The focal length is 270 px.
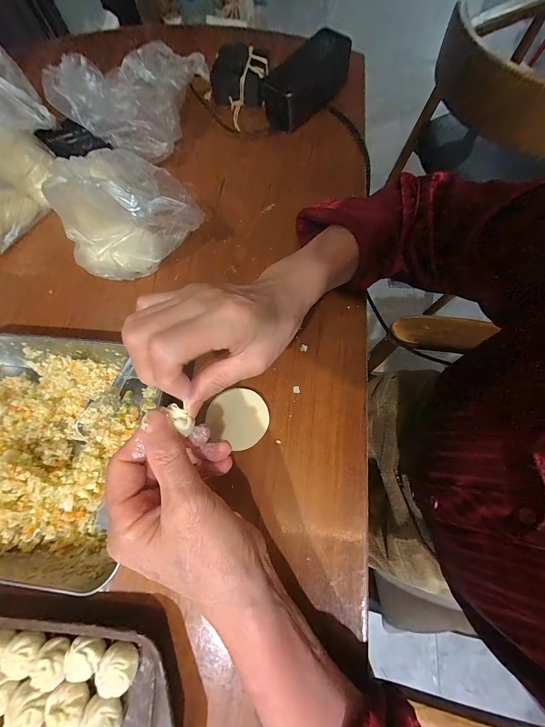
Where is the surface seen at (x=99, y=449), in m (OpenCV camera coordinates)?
(-0.162, 0.080, 0.257)

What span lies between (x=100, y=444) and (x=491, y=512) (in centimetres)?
33.8

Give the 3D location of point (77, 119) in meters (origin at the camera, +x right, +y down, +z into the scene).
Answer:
(-0.227, -0.285, 0.320)

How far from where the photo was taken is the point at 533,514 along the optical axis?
0.621 ft

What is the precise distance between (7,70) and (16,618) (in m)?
0.647

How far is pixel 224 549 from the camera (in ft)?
0.502

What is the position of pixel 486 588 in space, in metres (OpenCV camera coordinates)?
(0.163, 0.171, 0.209)

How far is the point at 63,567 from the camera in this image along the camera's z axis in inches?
8.89

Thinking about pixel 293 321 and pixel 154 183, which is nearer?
pixel 293 321

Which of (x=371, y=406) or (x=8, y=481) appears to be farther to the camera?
(x=371, y=406)

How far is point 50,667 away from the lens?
0.673 ft

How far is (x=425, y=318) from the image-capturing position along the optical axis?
1.554ft

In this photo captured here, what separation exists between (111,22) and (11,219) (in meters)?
1.389

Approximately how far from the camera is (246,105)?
0.425 metres

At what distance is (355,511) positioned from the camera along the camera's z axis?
0.248 m

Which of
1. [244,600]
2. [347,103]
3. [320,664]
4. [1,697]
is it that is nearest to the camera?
[244,600]

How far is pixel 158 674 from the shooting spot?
19.7cm

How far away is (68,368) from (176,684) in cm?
28.2

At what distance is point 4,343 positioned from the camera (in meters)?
0.288

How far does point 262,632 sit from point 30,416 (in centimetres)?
27.0

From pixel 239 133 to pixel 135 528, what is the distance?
0.510 metres

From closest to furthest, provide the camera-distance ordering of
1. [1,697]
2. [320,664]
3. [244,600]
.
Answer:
[244,600]
[320,664]
[1,697]
